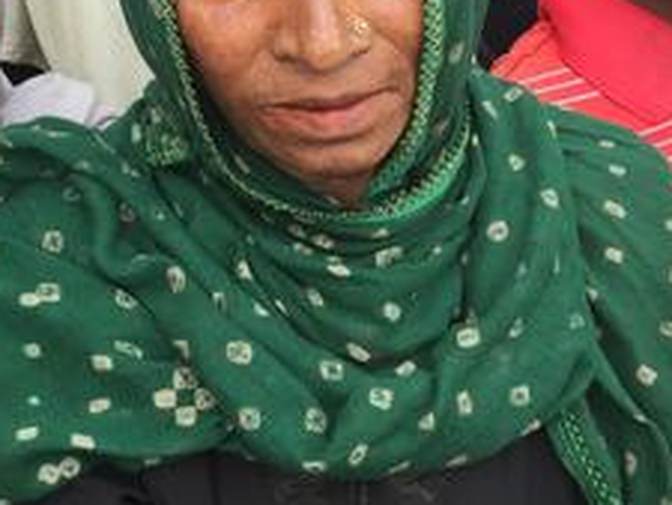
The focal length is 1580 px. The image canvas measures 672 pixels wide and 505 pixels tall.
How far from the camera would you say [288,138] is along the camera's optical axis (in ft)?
4.14

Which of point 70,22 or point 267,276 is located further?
point 70,22

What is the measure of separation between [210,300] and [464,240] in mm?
223

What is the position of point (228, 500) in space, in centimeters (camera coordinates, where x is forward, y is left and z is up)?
(136, 9, -21)

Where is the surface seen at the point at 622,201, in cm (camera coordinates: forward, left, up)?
(142, -25, 5)

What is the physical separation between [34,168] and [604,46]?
0.78 m

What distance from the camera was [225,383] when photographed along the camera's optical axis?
1.27 metres

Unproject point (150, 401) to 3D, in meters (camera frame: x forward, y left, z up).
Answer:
(1.30, 0.15, -0.12)

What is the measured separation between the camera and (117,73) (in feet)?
8.04

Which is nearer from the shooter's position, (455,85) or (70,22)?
(455,85)

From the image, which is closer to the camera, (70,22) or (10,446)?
(10,446)

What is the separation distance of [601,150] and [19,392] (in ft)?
1.85

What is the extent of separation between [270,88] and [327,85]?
0.05 metres

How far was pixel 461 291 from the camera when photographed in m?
1.34

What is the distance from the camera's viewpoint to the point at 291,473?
1333 mm

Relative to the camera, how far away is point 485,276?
1330mm

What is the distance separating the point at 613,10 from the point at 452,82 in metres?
0.64

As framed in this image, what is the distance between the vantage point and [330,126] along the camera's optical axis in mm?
1250

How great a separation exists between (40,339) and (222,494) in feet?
0.68

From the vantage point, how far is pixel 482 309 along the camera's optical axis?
52.2 inches

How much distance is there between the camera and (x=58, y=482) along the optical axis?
1292mm
